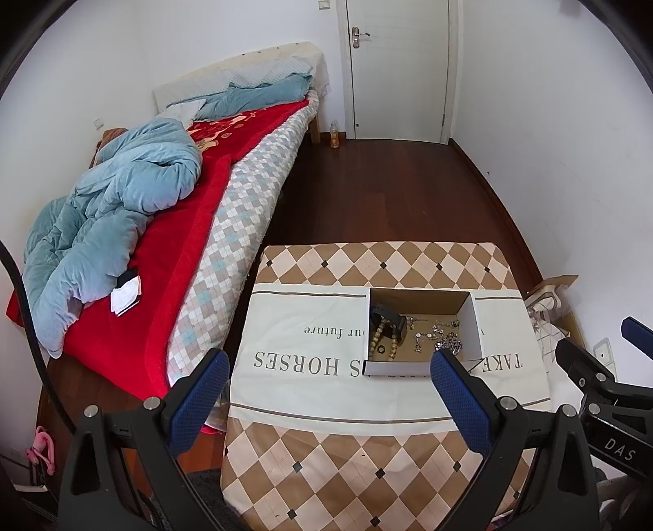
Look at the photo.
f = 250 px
Please give distance of the point at column 513, row 421 from the bed seen at column 172, row 213.
[1] 161.1 cm [2] 40.5 cm [3] 20.3 cm [4] 80.8 cm
[4] 80.8 cm
Depth reading at the bed seen at column 172, row 213?
[1] 89.8 cm [2] 62.2 cm [3] 43.1 cm
[2] 62.2 cm
I want to know how far the point at column 466, row 407 is from the camera.
[1] 3.4 cm [2] 15.4 cm [3] 7.2 cm
[3] 7.2 cm
In this picture, how far from the camera is the point at column 514, row 209?
[1] 72.9 cm [2] 108.6 cm
[2] 108.6 cm
What depth does the camera see the point at column 513, row 421 at?
[1] 10.4 cm [2] 5.2 cm
[2] 5.2 cm
